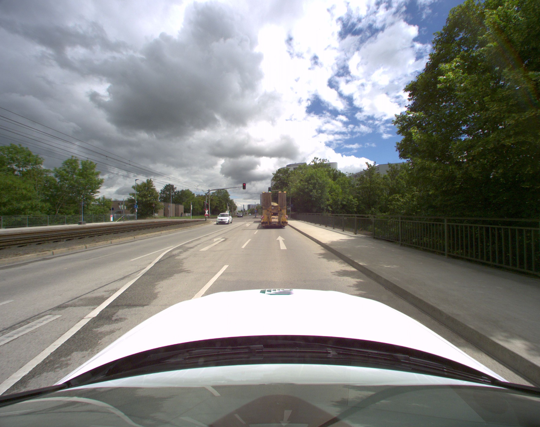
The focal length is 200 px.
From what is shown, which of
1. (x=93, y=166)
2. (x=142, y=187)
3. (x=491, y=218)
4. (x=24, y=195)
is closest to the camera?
(x=491, y=218)

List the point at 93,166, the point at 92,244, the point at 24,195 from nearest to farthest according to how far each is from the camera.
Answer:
the point at 92,244
the point at 24,195
the point at 93,166

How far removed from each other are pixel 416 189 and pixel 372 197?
3697 cm

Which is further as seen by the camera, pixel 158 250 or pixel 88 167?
pixel 88 167

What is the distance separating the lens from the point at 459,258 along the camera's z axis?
223 inches

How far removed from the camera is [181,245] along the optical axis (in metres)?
9.80

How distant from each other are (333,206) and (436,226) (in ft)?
99.7

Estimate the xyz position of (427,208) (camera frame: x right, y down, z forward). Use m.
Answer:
(6.31, -0.15, 8.29)

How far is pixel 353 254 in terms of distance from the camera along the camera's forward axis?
651cm

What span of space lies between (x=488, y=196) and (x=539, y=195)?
1064mm

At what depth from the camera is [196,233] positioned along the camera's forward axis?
15684 millimetres

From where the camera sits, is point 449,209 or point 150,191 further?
point 150,191

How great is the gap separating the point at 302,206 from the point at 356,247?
2939 cm

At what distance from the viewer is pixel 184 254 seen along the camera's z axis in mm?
7642

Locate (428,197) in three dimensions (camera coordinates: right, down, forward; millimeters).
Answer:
(6147, -592, 8042)

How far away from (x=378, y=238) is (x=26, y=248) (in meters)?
15.7

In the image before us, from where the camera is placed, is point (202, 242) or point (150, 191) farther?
point (150, 191)

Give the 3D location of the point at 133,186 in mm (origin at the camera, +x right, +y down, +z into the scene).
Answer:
(-32737, -5989, 47002)

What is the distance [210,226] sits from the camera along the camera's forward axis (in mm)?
24065

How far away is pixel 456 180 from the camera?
19.4ft

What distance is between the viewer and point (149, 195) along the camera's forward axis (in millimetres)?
47936

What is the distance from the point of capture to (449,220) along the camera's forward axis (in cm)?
701

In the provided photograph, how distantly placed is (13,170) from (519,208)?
175 feet
